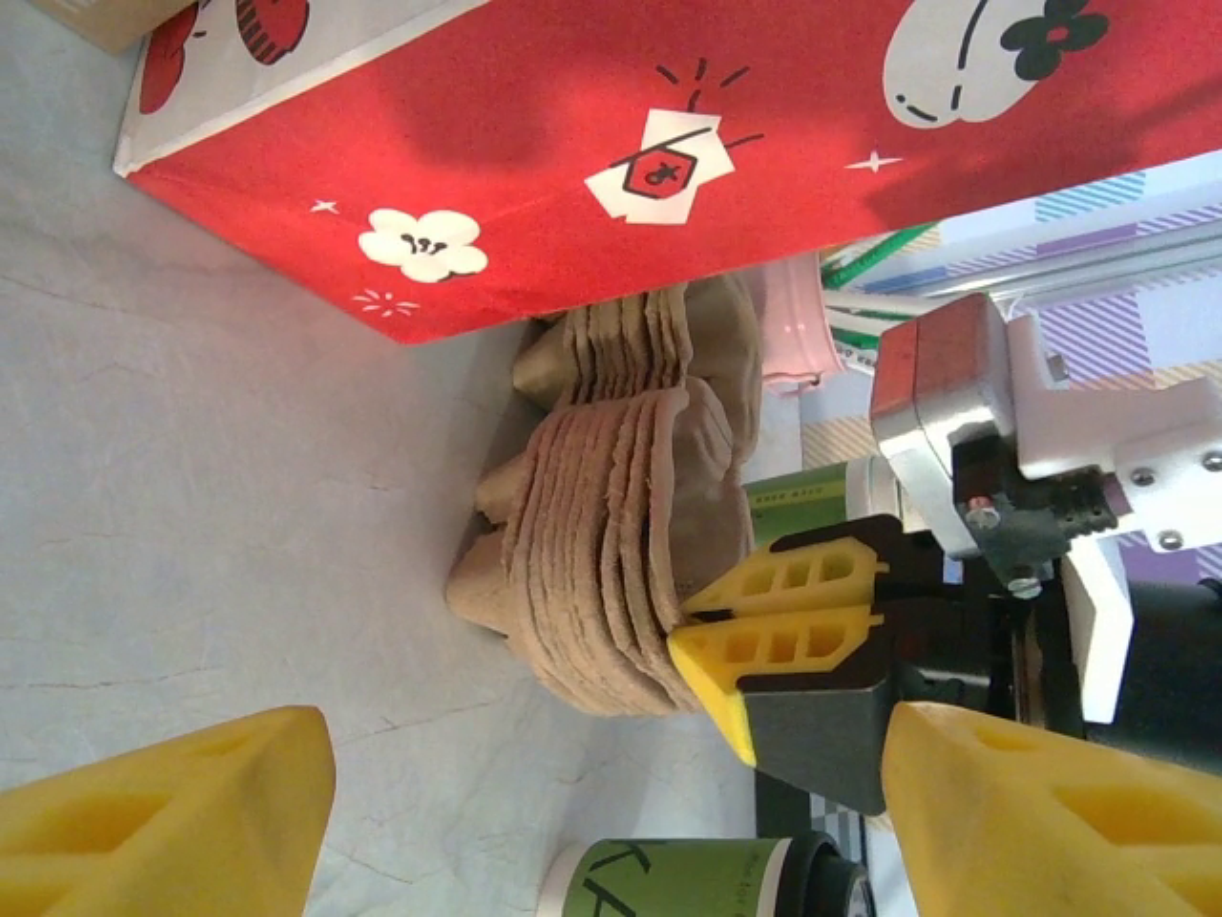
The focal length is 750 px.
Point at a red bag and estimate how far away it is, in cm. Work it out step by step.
Location: (575, 155)
Edge pixels: (117, 171), (1125, 171)
Span in pixels = 1125 - 117 = 1008 px
Physical span ≈ 25.1 cm
Distance from the camera = focal length × physical span / span in pixels = 750 × 25.1 / 1008 = 18.7 cm
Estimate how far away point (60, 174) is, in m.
0.18
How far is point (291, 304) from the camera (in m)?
0.23
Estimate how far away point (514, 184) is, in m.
0.19
